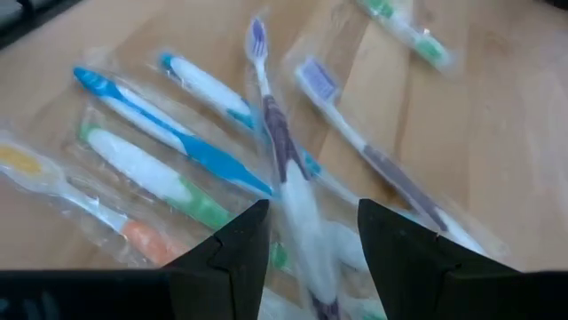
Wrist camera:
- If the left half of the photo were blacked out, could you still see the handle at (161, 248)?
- no
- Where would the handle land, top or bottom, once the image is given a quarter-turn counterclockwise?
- bottom
